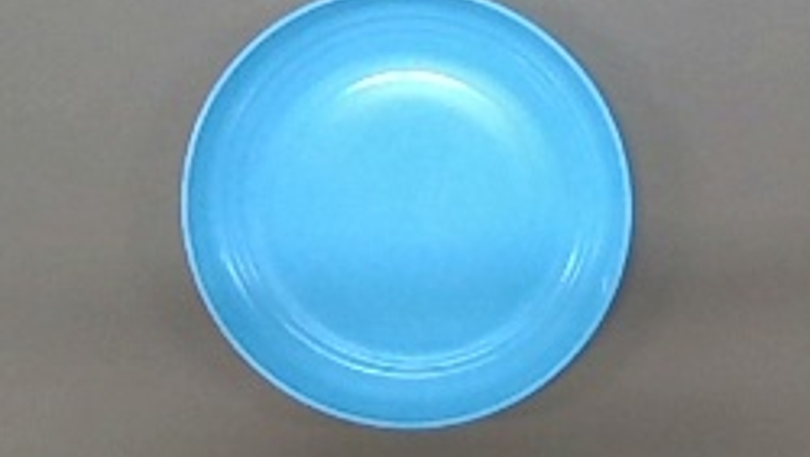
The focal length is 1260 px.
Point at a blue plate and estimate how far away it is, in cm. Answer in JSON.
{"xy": [406, 209], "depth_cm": 57.1}
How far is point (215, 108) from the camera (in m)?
0.549
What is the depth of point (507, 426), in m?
0.590
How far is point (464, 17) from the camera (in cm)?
54.7
